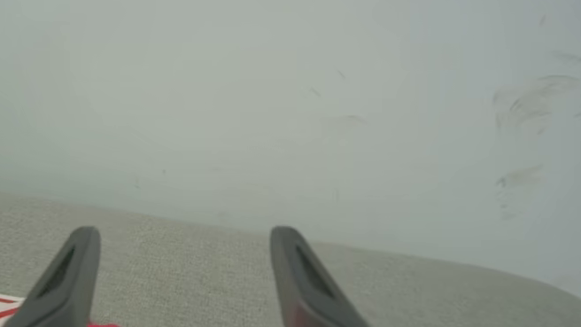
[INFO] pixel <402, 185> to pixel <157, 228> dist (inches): 13.4
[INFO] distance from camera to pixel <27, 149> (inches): 22.0
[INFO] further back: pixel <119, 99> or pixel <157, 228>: pixel <119, 99>
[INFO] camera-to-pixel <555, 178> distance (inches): 23.9
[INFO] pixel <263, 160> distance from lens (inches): 22.9
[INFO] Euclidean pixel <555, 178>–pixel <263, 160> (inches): 13.9
